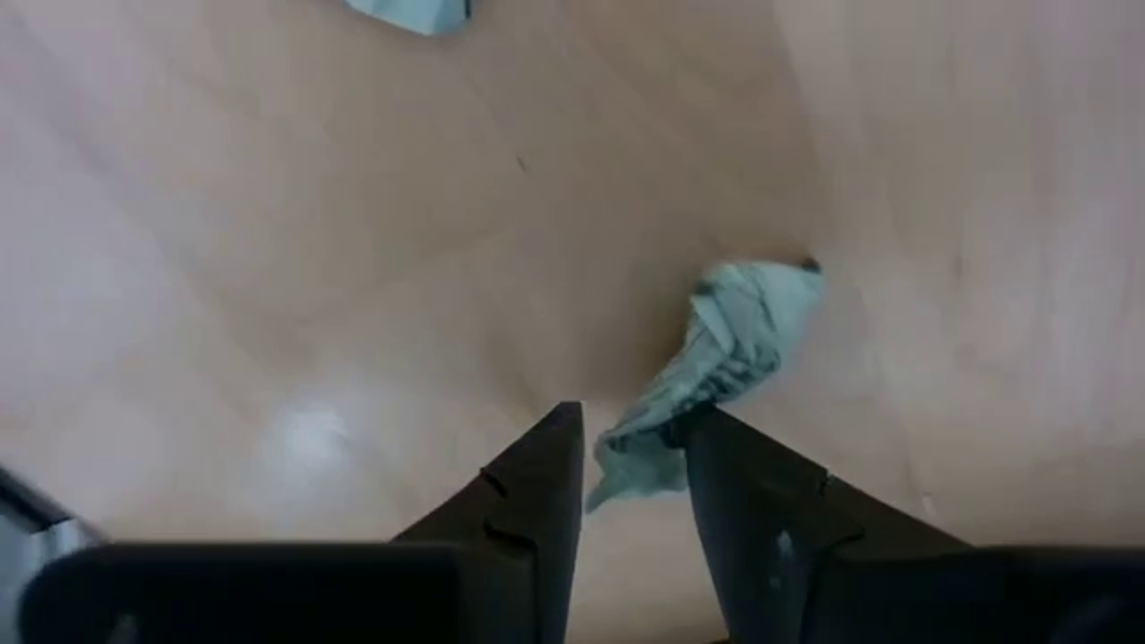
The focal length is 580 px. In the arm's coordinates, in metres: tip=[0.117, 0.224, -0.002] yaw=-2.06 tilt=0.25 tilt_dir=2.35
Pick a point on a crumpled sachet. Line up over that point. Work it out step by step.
Crumpled sachet: pixel (718, 365)
Spot straight below the gripper: (632, 424)
Offset right in the picture ≈ 0.015 m
Offset up in the picture ≈ 0.012 m
Picture right, in the arm's axes = (cos(yaw), sin(yaw)) = (cos(-2.06), sin(-2.06)) = (-0.470, -0.883)
Picture up, in the arm's axes = (-sin(yaw), cos(yaw)) = (0.883, -0.470)
Move = offset right × picture right + offset up × picture up = 0.015 × (-0.470, -0.883) + 0.012 × (0.883, -0.470) = (0.004, -0.019) m
New position = tip + move = (0.117, 0.224) + (0.004, -0.019) = (0.121, 0.205) m
Distance to move = √(0.004² + (-0.019)²) = 0.019 m
Lined up before moving (within 0.02 m)? 0.019 < 0.02, so yes
